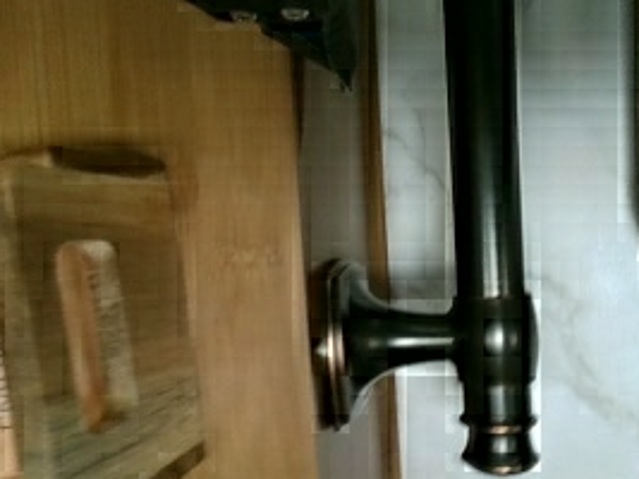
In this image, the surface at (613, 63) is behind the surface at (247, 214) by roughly 93 mm.
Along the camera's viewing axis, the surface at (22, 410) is 143 mm out.
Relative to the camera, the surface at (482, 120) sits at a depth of 222 mm.
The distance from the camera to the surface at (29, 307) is 143 mm.
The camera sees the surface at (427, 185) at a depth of 311 mm.
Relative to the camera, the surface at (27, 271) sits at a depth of 144 mm.
